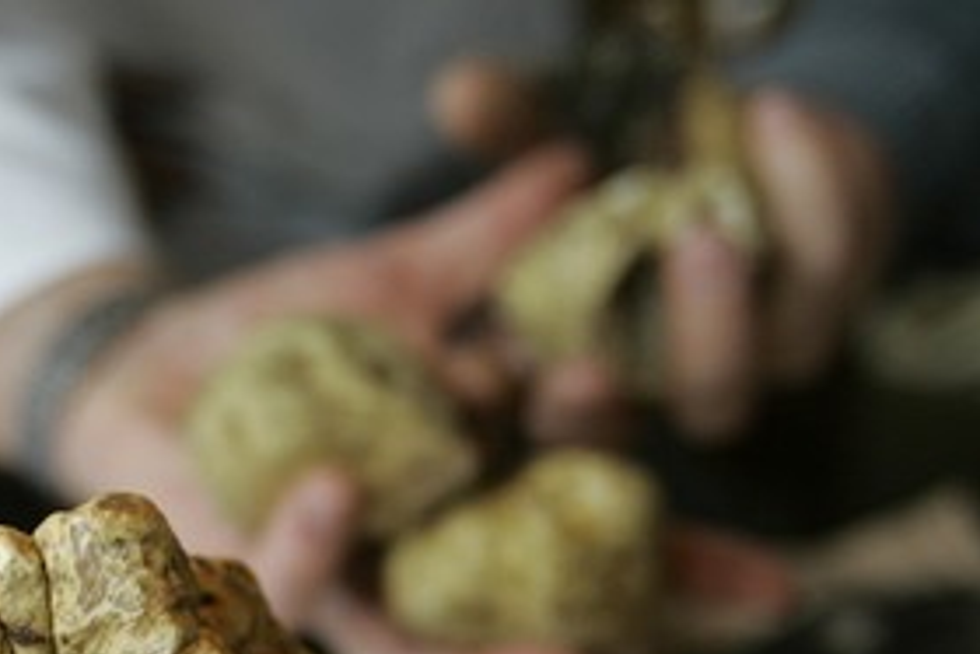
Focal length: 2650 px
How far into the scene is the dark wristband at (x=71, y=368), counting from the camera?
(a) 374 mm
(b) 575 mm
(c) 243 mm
b
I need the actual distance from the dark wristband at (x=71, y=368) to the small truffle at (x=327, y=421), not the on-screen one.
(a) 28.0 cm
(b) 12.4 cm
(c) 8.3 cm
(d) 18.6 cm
c
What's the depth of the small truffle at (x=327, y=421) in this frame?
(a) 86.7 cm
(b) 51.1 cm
b
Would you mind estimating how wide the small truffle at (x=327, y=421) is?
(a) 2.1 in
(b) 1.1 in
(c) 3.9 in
a
